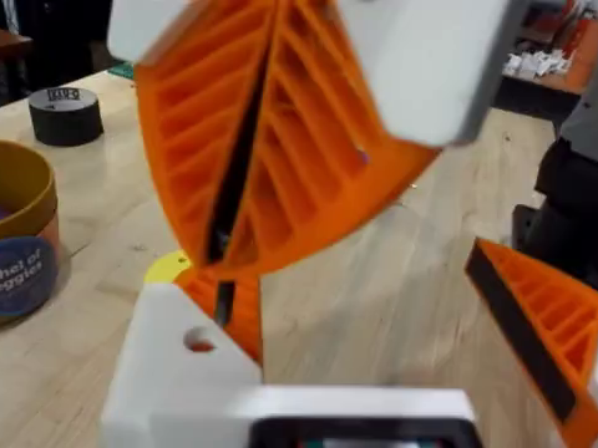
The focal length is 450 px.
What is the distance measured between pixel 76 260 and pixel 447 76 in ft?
1.280

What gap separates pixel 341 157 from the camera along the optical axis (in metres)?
0.114

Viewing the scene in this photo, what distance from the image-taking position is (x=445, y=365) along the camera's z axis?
36.9cm

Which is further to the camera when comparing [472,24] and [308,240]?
[308,240]

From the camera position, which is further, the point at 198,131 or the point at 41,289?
the point at 41,289

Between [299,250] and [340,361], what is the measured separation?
0.837 ft

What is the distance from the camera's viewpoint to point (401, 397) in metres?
0.105

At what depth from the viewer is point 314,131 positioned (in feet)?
0.378

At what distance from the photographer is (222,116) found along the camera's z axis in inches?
5.05

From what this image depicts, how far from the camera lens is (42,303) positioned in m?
0.353

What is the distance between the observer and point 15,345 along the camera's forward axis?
1.042 ft

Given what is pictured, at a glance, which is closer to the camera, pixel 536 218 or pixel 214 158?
pixel 214 158

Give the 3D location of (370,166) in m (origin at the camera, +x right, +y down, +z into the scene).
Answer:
(0.017, -0.014, 0.109)

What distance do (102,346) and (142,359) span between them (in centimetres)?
25.0

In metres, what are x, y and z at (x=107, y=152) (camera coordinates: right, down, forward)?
(-0.249, -0.094, 0.573)

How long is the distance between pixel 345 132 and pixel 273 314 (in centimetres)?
28.7

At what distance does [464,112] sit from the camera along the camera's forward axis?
9.3 centimetres

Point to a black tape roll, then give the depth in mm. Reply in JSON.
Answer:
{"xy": [67, 115], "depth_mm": 550}
